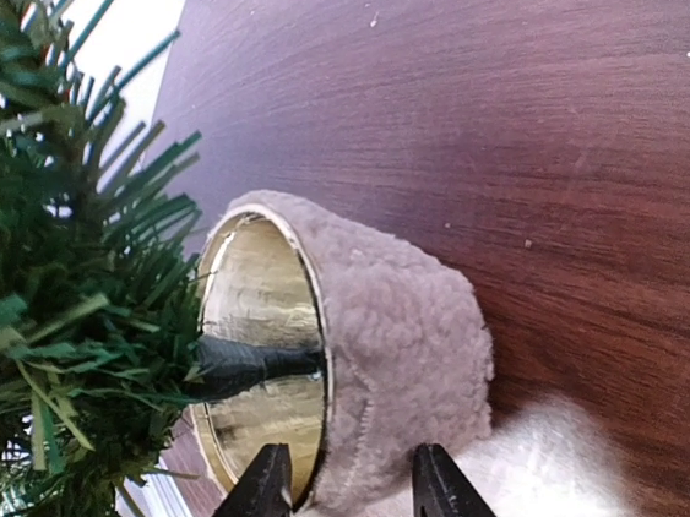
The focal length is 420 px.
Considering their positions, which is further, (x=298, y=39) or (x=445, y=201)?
(x=298, y=39)

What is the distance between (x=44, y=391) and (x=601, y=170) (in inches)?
5.97

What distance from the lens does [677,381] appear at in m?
0.08

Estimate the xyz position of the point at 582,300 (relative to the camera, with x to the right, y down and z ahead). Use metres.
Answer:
(0.068, 0.013, 0.106)

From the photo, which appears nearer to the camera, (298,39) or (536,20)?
(536,20)

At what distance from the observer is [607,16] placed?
0.10 m

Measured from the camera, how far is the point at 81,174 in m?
0.07

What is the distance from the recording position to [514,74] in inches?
5.03

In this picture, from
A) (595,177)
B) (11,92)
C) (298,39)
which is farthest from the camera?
(298,39)

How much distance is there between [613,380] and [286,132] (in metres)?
0.22

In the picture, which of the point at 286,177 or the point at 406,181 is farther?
the point at 286,177

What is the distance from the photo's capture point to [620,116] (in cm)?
9.8

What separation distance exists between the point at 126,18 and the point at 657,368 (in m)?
0.88

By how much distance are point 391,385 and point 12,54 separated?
112mm

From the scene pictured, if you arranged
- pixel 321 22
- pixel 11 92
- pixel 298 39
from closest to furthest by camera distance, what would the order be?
pixel 11 92, pixel 321 22, pixel 298 39

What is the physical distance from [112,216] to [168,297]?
24 mm

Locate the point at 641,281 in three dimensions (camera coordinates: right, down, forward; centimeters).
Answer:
(8.0, 0.7, 9.2)

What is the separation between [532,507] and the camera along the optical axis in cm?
10.7

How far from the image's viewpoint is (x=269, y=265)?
0.494ft

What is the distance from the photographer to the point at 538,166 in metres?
0.12

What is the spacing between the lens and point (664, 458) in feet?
0.26

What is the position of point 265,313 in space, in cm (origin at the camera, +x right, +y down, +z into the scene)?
(-3.0, 2.0, 15.3)

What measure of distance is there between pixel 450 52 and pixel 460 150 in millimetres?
44
